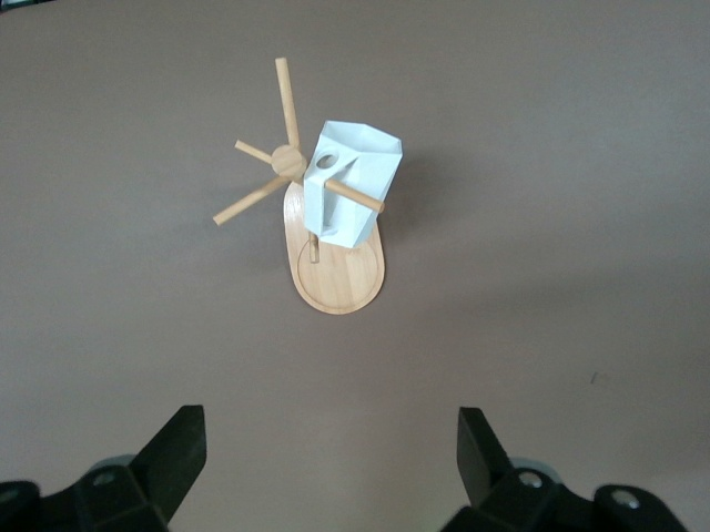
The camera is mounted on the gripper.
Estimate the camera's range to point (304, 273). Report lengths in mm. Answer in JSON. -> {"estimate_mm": 636}
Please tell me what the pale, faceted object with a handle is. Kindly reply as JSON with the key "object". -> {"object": "mug"}
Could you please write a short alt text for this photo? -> A pale mug hangs on a wooden rack on a plain grey surface, with two black gripper fingers in the foreground.
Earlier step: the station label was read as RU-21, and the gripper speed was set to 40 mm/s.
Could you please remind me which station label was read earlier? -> RU-21
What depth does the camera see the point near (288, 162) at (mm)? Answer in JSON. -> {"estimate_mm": 341}
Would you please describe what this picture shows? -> Seen from above, a wooden stand with several pegs and a rounded base holds a light-coloured angular mug, while a robot gripper's black fingers reach in from the bottom edge.
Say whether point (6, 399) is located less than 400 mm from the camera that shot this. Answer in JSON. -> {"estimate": false}
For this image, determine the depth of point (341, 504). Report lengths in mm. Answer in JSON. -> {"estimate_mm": 688}
